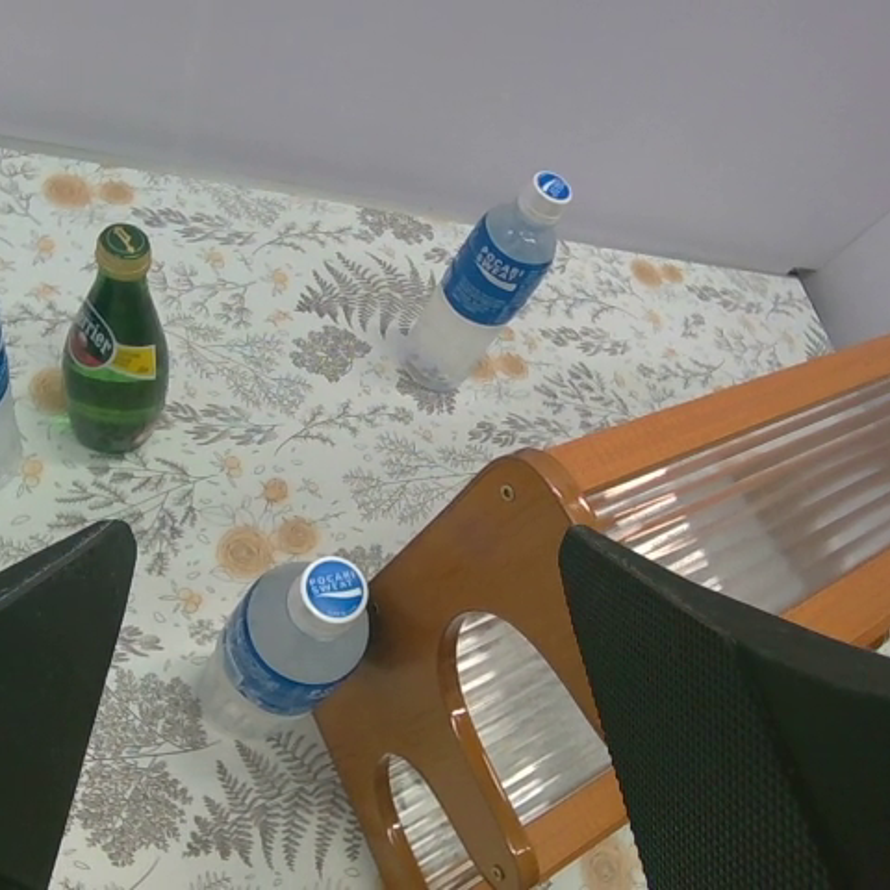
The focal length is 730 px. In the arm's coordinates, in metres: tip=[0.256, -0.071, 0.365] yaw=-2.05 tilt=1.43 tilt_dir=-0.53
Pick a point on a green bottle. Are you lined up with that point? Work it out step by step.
Green bottle: at (114, 353)
Spot straight below the gripper: (157, 769)
Offset right in the picture ~ -0.067 m
Offset up in the picture ~ 0.206 m
Picture right, in the arm's axes = (cos(yaw), sin(yaw)) = (cos(-2.05), sin(-2.05)) = (-0.461, -0.887)
Picture up, in the arm's axes = (-sin(yaw), cos(yaw)) = (0.887, -0.461)
Move = offset right * picture right + offset up * picture up = -0.067 * (-0.461, -0.887) + 0.206 * (0.887, -0.461) = (0.214, -0.036) m
Target = tip + move = (0.256, -0.071) + (0.214, -0.036) = (0.470, -0.107) m
Distance to move = sqrt(0.214**2 + (-0.036)**2) = 0.217 m
Lined up (within 0.02 m)? 0.217 >= 0.02, so no
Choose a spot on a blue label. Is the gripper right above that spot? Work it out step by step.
Blue label: at (488, 286)
Spot straight below the gripper: (157, 769)
Offset right in the picture ~ 0.176 m
Offset up in the picture ~ 0.316 m
Picture right, in the arm's axes = (cos(yaw), sin(yaw)) = (cos(-2.05), sin(-2.05)) = (-0.461, -0.887)
Picture up, in the arm's axes = (-sin(yaw), cos(yaw)) = (0.887, -0.461)
Move = offset right * picture right + offset up * picture up = 0.176 * (-0.461, -0.887) + 0.316 * (0.887, -0.461) = (0.199, -0.302) m
Target = tip + move = (0.256, -0.071) + (0.199, -0.302) = (0.455, -0.373) m
Distance to move = sqrt(0.199**2 + (-0.302)**2) = 0.362 m
Lined up (within 0.02 m)? 0.362 >= 0.02, so no
